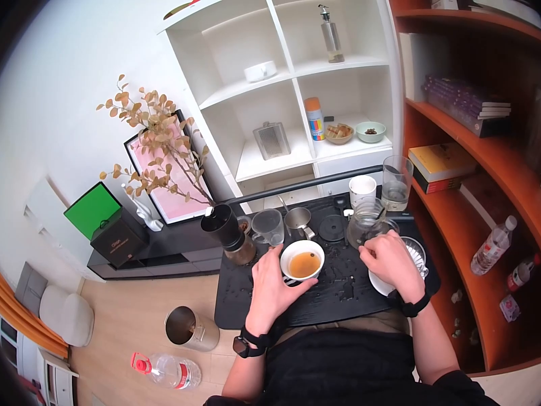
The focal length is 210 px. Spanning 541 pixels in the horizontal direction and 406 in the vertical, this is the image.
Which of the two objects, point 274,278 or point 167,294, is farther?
point 167,294

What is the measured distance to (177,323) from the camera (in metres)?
0.99

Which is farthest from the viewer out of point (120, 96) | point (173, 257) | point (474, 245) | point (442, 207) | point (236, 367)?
point (173, 257)

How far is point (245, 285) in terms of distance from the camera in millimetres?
542

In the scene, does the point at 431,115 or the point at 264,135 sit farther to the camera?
the point at 264,135

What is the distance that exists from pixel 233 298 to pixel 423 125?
0.91 meters

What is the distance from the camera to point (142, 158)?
3.725 feet

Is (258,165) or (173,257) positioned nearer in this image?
(258,165)

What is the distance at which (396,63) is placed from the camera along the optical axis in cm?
48.5

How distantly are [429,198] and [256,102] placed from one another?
105.1cm

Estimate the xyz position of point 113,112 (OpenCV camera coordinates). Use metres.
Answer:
(-0.747, -0.425, 0.703)

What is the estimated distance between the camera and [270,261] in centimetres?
42.1

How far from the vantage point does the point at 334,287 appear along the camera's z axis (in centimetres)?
45.2

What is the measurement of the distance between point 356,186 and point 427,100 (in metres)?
0.41

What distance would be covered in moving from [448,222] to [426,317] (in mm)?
448

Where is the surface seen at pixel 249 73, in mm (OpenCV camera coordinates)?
(-79, -441, 611)

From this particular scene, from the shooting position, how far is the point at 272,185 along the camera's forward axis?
1459 mm

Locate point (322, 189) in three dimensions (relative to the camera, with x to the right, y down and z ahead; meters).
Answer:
(0.237, -0.064, 0.923)

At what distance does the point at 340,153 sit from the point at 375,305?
0.63 meters

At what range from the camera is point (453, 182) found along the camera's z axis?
565mm

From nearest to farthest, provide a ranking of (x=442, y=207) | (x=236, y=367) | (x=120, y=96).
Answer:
(x=236, y=367) < (x=442, y=207) < (x=120, y=96)

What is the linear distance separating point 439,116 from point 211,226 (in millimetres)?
721

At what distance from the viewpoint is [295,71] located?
1.945 feet
